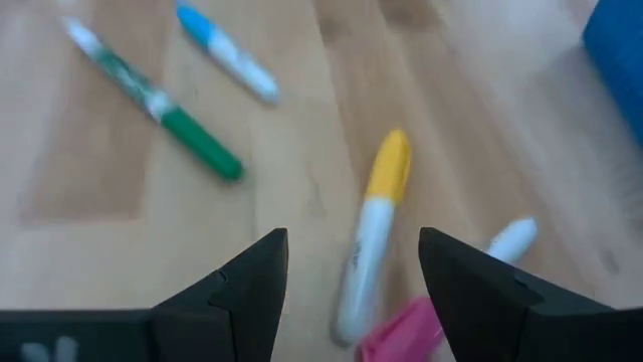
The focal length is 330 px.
How much lateral travel brings the tool tip in line with the yellow-capped marker located at column 370, row 233? Give it in centimeters.

0.7 centimeters to the right

What is the projected distance from the fingertips to the yellow-capped marker located at column 370, row 233 along the approach direction? Give it in centimeters.

1.1 centimeters

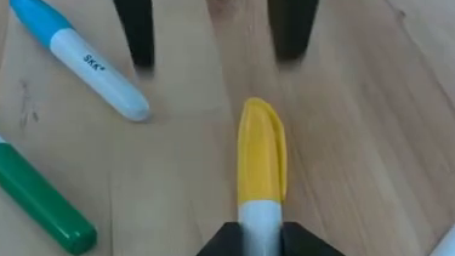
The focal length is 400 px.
What is the projected distance from the fingertips to the yellow cap located at column 261, row 147 along the approach direction? Give it in centimeters.

1.6 centimeters

